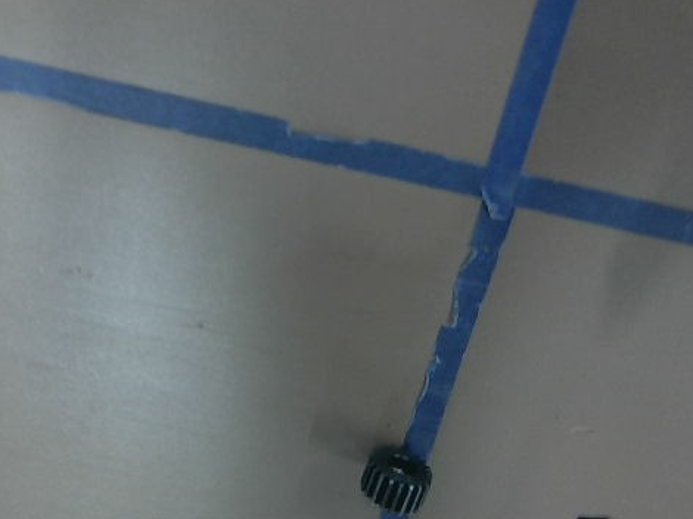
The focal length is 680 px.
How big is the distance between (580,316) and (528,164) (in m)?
0.052

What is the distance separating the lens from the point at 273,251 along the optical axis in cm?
20.8

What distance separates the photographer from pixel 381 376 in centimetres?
22.3

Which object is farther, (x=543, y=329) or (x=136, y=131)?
(x=543, y=329)

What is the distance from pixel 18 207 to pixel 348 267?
4.01 inches

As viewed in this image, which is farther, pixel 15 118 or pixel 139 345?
pixel 139 345

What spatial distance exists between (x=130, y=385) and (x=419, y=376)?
0.315ft

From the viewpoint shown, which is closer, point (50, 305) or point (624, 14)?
point (624, 14)

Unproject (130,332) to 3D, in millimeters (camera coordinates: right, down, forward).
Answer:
(-70, 24, 217)

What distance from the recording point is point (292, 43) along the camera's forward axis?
0.188m

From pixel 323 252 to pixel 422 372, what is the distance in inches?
2.05

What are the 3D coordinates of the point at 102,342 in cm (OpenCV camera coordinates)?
(-8.0, 2.7, 21.8)

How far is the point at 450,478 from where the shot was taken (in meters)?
0.237

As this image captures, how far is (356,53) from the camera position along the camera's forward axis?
0.621ft

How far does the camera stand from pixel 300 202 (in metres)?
0.203

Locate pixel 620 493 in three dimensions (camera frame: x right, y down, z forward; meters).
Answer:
(0.095, 0.081, 0.239)

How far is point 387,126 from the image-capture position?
7.70 inches

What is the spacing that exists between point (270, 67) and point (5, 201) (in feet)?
0.295

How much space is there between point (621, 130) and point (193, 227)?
4.95 inches

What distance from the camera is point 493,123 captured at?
0.196 m

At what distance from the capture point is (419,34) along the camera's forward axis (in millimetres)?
188
